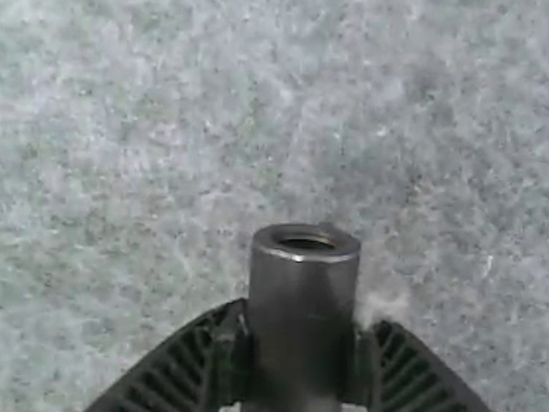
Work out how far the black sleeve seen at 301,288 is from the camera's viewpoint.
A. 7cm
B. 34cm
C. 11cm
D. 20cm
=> C. 11cm
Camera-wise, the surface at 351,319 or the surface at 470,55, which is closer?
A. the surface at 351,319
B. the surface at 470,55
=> A. the surface at 351,319
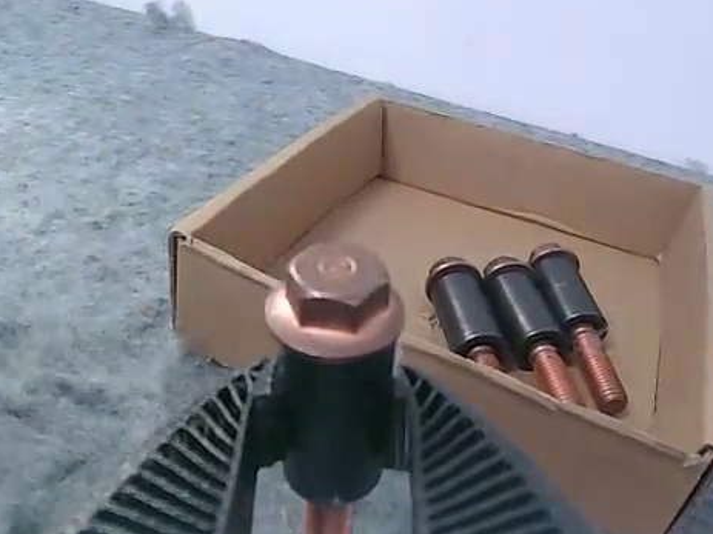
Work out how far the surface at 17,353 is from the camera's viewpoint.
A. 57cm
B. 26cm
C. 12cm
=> B. 26cm
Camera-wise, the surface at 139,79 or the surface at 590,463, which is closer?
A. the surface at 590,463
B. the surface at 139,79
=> A. the surface at 590,463
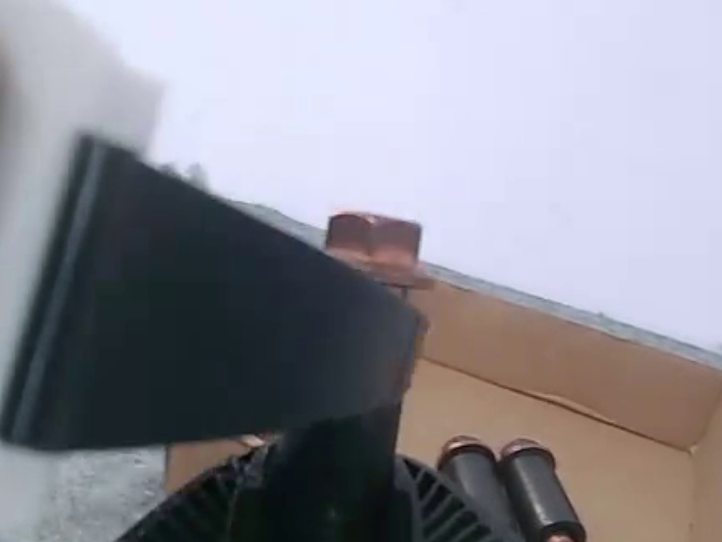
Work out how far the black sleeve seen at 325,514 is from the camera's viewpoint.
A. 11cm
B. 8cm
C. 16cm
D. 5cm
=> A. 11cm
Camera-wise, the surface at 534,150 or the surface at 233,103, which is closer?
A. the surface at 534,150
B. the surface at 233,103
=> A. the surface at 534,150
